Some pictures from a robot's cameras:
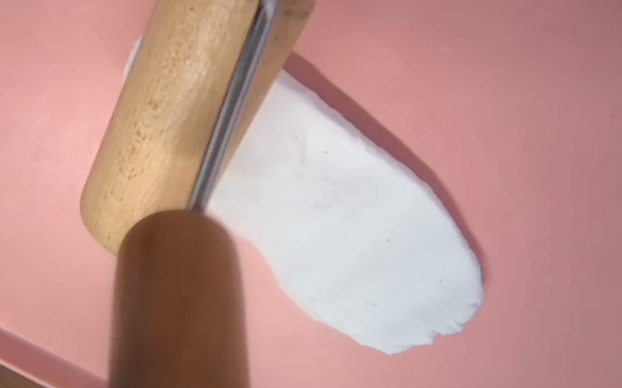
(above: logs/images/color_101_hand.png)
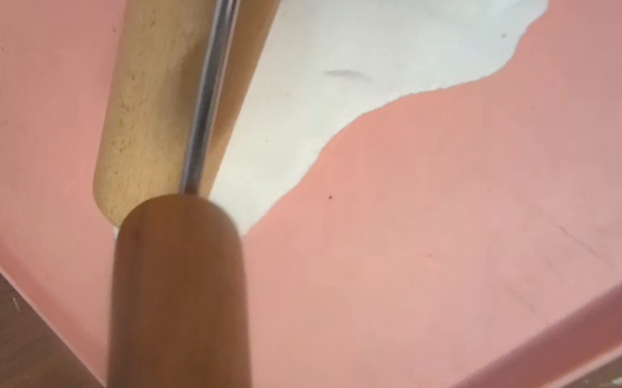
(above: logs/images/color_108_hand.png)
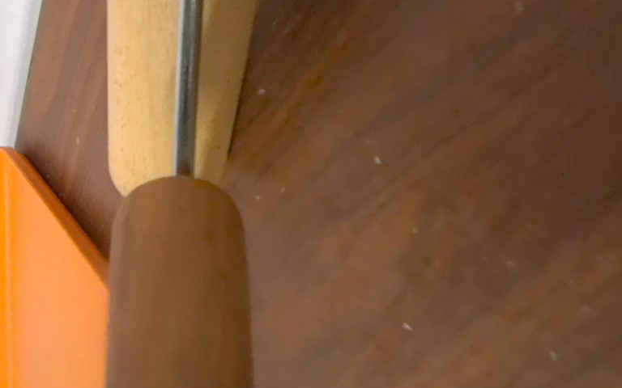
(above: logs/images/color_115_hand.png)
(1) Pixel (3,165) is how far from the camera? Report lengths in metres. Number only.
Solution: 0.32
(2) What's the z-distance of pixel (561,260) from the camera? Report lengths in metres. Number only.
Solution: 0.13
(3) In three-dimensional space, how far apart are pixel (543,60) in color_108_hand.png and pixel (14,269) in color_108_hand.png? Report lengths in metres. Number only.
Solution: 0.27
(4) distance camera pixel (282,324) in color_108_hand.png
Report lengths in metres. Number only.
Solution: 0.25
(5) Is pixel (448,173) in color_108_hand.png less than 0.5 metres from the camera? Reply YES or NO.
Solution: YES
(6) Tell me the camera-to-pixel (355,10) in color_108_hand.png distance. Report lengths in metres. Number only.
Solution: 0.19
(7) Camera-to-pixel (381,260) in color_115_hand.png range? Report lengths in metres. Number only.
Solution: 0.15
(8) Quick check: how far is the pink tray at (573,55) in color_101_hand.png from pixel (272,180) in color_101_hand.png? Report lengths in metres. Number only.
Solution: 0.12
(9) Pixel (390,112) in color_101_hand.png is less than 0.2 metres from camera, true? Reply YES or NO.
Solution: NO
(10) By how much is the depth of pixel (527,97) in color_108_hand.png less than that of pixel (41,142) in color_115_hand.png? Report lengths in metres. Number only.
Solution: 0.09
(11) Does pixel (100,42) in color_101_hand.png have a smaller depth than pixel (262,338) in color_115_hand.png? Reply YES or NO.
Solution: NO
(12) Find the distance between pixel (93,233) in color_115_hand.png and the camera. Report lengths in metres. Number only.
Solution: 0.26
